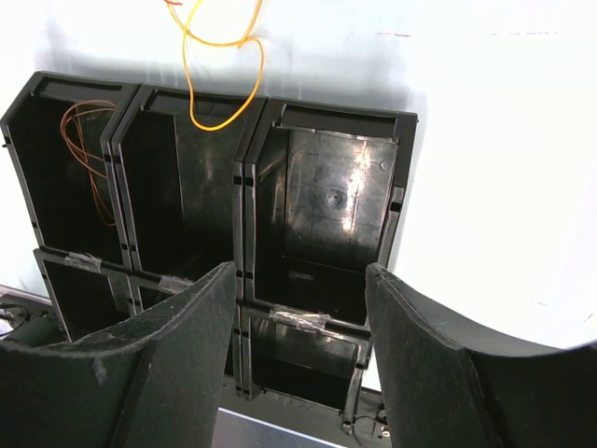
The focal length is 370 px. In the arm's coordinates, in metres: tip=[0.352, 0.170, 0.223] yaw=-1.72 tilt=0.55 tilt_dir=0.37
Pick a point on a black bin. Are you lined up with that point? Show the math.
Black bin: at (71, 221)
Spot straight below the gripper: (368, 157)
Offset right in the picture ≈ -0.327 m
Offset up in the picture ≈ -0.083 m
Picture right, in the arm's axes = (cos(yaw), sin(yaw)) = (cos(-1.72), sin(-1.72)) = (-0.149, -0.989)
Picture up, in the arm's axes = (-sin(yaw), cos(yaw)) = (0.989, -0.149)
Move = offset right × picture right + offset up × picture up = -0.327 × (-0.149, -0.989) + (-0.083) × (0.989, -0.149) = (-0.033, 0.336) m
Goal = tip + move = (0.352, 0.170) + (-0.033, 0.336) = (0.319, 0.506) m
Length of the move = √((-0.033)² + 0.336²) = 0.338 m
Lined up (within 0.02 m)? 0.338 ≥ 0.02, so no
